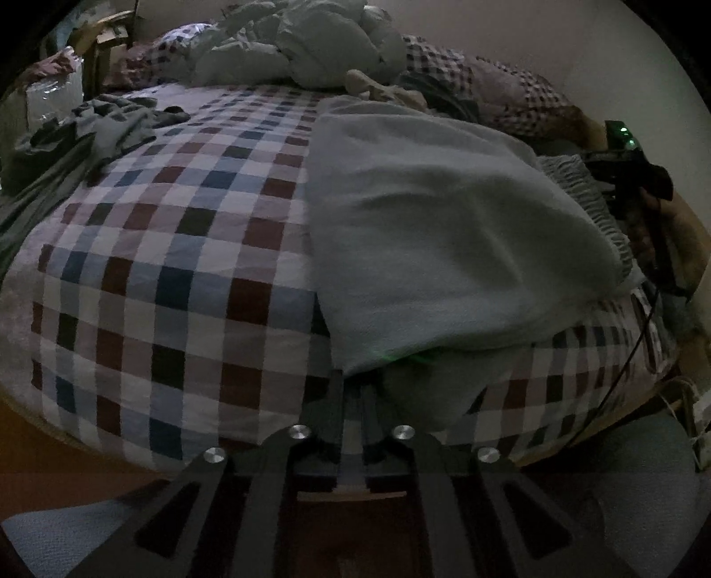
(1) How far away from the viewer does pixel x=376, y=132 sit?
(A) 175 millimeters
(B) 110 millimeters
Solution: (A) 175 millimeters
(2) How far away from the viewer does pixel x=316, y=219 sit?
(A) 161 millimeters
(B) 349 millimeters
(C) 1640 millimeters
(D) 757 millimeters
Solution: (A) 161 millimeters
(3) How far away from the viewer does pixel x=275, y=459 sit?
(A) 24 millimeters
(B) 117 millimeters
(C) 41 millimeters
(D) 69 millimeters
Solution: (D) 69 millimeters
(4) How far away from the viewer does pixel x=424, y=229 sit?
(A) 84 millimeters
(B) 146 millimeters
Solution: (B) 146 millimeters
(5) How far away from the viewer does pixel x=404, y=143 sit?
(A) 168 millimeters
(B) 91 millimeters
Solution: (A) 168 millimeters
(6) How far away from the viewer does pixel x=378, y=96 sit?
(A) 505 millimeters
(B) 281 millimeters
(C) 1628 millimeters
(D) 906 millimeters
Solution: (B) 281 millimeters
